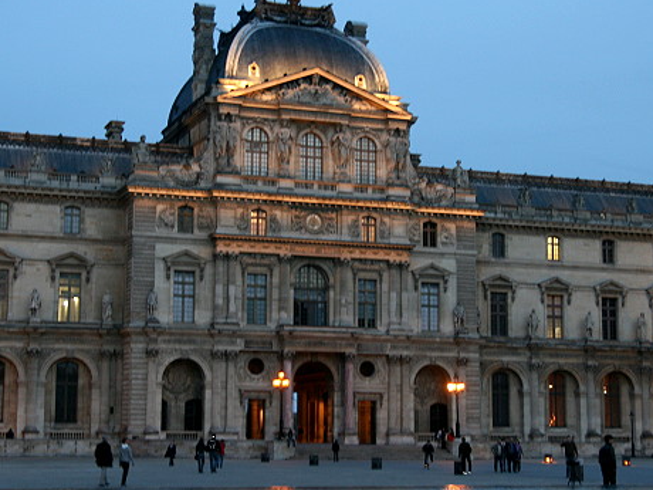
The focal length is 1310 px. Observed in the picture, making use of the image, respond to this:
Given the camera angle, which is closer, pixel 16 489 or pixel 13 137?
pixel 16 489

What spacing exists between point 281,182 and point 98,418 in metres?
16.6

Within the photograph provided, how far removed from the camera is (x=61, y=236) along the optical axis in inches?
2885

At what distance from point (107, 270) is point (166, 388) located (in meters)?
7.50

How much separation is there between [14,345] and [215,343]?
35.5ft

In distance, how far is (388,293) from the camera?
248 feet

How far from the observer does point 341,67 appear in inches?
3071

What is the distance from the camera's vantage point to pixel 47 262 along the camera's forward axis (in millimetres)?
72914

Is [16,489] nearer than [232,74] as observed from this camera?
Yes

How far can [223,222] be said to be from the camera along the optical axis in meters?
72.9

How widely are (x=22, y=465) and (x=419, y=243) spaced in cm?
2932

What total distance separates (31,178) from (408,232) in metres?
21.6

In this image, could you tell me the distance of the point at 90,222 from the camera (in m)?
74.2

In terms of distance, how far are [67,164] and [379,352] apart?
21173 millimetres

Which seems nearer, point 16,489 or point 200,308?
point 16,489

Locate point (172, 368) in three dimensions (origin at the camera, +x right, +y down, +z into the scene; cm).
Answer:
(-858, 688, 7318)

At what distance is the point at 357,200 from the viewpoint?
74.9 m

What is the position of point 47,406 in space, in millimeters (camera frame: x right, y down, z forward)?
(-15294, 8873, 72034)

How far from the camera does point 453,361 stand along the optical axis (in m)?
76.8

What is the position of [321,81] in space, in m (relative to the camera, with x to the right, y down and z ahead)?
(-0.29, -9.41, 75.63)

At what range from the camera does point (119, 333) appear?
238ft
